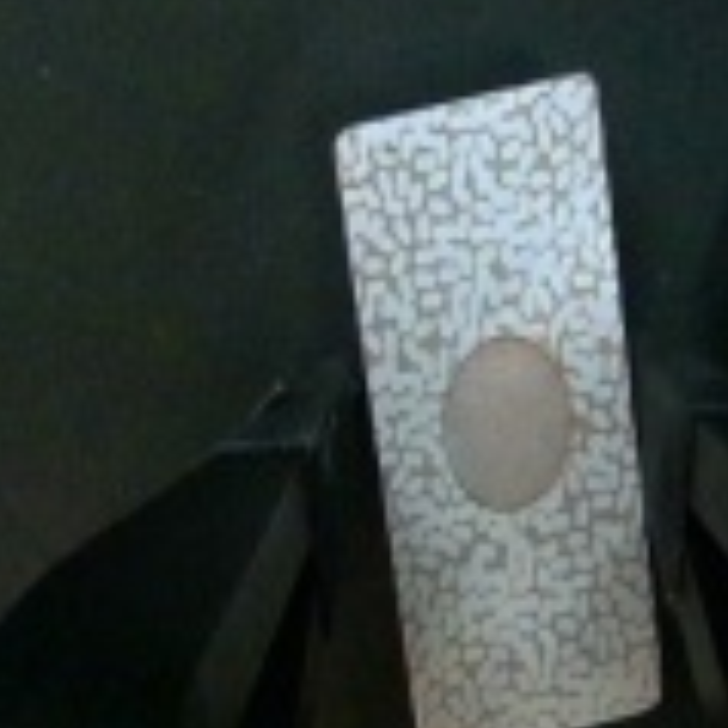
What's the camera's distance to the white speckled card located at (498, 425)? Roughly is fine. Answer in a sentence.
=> From the viewpoint of this photo, the white speckled card located at (498, 425) is 5 inches away.
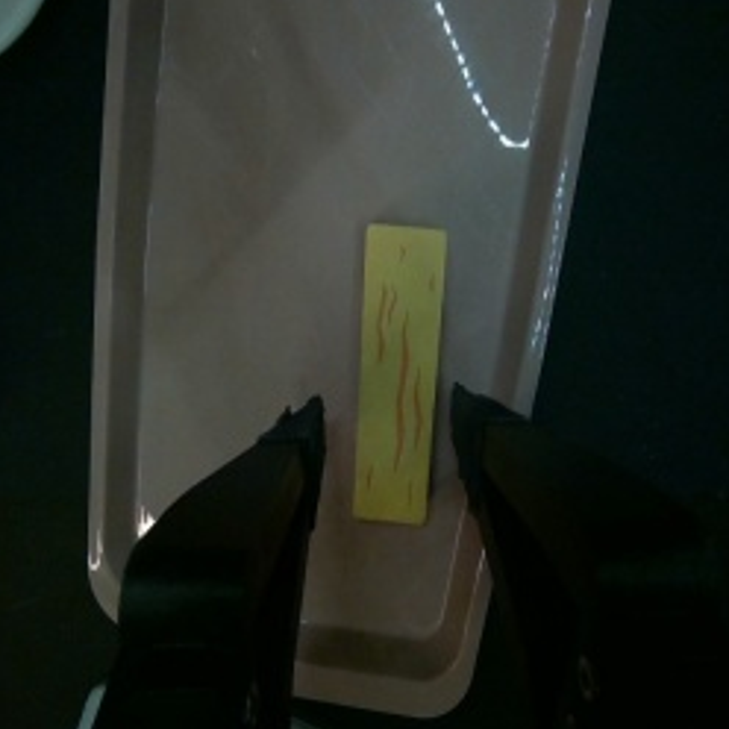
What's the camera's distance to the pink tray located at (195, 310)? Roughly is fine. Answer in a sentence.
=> From the viewpoint of this photo, the pink tray located at (195, 310) is 6 inches away.
